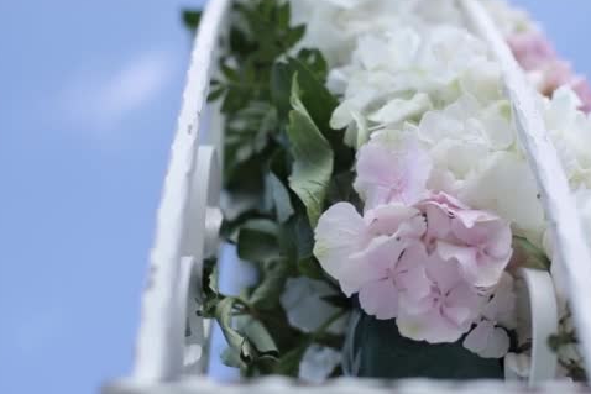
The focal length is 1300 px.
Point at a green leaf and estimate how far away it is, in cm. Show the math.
Pixel: (308, 158)
Edge pixels: (296, 78), (315, 224)
Size in the image = √((315 − 296)² + (224 − 78)²) = 147 px
True size ≈ 7.4 cm
Distance = focal length × true size ÷ size in the image = 1300 × 7.4 ÷ 147 = 65.4 cm
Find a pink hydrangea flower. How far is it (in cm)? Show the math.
Pixel: (416, 247)
Edge pixels: (359, 153), (492, 353)
Size in the image = √((492 − 359)² + (353 − 153)²) = 240 px
True size ≈ 10.6 cm
Distance = focal length × true size ÷ size in the image = 1300 × 10.6 ÷ 240 = 57.4 cm
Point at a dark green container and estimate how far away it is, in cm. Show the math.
Pixel: (408, 355)
Edge pixels: (345, 343), (503, 373)
Size in the image = √((503 − 345)² + (373 − 343)²) = 161 px
True size ≈ 7.5 cm
Distance = focal length × true size ÷ size in the image = 1300 × 7.5 ÷ 161 = 60.6 cm
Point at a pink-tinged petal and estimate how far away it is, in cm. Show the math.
Pixel: (392, 169)
Edge pixels: (365, 206), (417, 136)
Size in the image = √((417 − 365)² + (206 − 136)²) = 87 px
True size ≈ 4.0 cm
Distance = focal length × true size ÷ size in the image = 1300 × 4.0 ÷ 87 = 59.8 cm
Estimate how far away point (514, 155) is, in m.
0.589
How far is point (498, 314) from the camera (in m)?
0.579
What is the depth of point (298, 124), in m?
0.667
